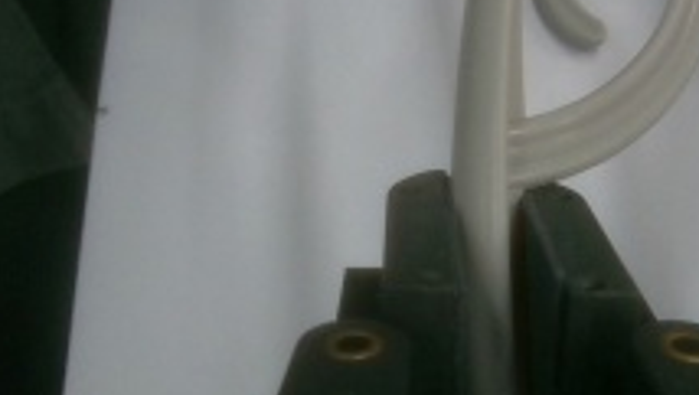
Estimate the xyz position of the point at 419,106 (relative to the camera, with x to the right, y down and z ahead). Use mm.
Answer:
(23, -29, 225)

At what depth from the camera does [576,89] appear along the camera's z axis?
0.741 ft

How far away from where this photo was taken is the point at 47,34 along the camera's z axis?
12.30 inches

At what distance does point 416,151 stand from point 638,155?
0.070 meters

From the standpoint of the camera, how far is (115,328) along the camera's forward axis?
0.658 feet

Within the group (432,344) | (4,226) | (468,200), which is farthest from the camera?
(4,226)

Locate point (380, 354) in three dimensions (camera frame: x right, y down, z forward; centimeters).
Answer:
(0.3, 1.5, 6.9)

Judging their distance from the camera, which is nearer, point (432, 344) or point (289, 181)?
point (432, 344)

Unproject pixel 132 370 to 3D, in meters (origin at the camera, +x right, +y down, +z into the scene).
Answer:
(-0.057, 0.046, 0.196)

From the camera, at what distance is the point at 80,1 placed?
320 millimetres

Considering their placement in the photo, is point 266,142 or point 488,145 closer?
point 488,145

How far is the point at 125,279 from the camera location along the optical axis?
0.675ft

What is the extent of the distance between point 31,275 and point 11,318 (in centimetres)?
1.6

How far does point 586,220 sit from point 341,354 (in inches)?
1.51

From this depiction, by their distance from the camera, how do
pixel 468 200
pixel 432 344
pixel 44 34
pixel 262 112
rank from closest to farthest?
pixel 432 344 < pixel 468 200 < pixel 262 112 < pixel 44 34

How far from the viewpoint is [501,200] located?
0.325 ft

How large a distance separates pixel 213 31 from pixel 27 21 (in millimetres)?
122

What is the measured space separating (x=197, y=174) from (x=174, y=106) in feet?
0.083

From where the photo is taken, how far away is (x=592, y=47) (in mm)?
230

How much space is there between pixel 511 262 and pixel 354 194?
122 mm

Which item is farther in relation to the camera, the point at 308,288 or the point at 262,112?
the point at 262,112

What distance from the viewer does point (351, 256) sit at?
20.6 cm

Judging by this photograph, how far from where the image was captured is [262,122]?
22.4cm
